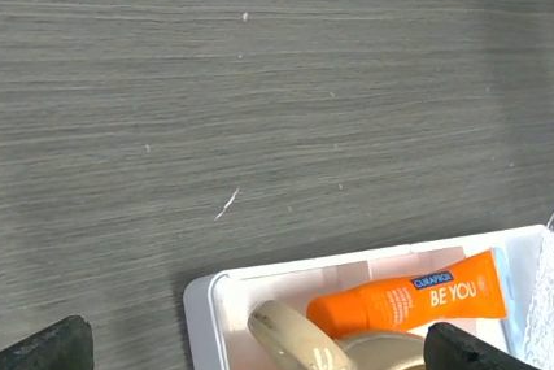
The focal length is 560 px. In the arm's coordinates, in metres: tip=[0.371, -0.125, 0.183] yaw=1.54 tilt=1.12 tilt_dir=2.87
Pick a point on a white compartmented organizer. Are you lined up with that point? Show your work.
White compartmented organizer: at (222, 296)
Going straight down, the gripper lands at: (120, 349)
Error right in the image ≈ 0.050 m
Error up in the image ≈ 0.029 m
Image right, in the arm's axes = (cos(yaw), sin(yaw)) = (cos(1.54), sin(1.54)) = (0.031, 1.000)
Image up, in the arm's axes = (-sin(yaw), cos(yaw)) = (-1.000, 0.031)
Move = error right × image right + error up × image up = 0.050 × (0.031, 1.000) + 0.029 × (-1.000, 0.031) = (-0.027, 0.051) m
Goal = tip + move = (0.371, -0.125) + (-0.027, 0.051) = (0.344, -0.074) m
Distance to move = √((-0.027)² + 0.051²) = 0.058 m
Lined up (within 0.02 m)? 0.058 ≥ 0.02, so no
